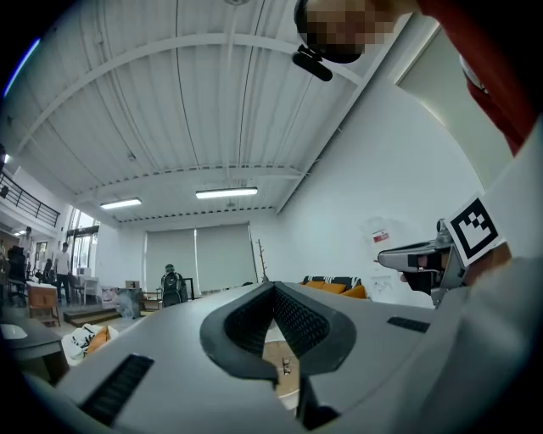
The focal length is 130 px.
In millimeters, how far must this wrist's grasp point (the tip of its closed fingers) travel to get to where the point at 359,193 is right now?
1811

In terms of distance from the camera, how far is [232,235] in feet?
12.410

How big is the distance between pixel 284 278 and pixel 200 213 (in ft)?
10.239

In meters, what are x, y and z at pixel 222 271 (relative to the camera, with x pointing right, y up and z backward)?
(-1.424, -1.529, -3.377)

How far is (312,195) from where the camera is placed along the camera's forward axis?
2.476m

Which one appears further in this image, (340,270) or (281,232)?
(281,232)

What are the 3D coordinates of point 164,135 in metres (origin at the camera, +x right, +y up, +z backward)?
(-1.420, 1.093, -1.204)

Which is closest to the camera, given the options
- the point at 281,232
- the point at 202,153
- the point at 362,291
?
the point at 362,291

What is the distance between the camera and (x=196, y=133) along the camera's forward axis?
1.367m

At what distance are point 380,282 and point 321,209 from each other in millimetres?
1500

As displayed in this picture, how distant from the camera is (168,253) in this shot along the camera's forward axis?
3.020 meters

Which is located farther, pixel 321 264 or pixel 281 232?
pixel 281 232

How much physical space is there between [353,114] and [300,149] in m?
1.012

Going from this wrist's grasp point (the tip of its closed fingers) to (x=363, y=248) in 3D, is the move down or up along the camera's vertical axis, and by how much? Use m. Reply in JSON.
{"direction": "down", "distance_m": 0.348}

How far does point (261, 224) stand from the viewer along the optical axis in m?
3.960

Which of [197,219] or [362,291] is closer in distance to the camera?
[362,291]

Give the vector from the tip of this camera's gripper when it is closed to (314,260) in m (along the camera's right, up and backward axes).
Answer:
(0.864, -0.834, -2.429)

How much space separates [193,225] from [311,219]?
3.170m

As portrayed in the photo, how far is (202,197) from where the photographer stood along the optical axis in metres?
2.124

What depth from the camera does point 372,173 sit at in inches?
49.00

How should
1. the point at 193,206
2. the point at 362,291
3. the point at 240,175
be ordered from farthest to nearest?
the point at 193,206, the point at 240,175, the point at 362,291

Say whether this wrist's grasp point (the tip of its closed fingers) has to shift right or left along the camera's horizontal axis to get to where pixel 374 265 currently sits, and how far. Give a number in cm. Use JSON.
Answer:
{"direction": "right", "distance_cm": 102.7}

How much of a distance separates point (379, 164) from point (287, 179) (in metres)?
1.930

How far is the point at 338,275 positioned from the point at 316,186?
163.1cm

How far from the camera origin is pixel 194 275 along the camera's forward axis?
3.096 metres

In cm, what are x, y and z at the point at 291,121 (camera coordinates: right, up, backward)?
(26.1, 134.7, -152.6)

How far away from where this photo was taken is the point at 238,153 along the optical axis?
1.880 meters
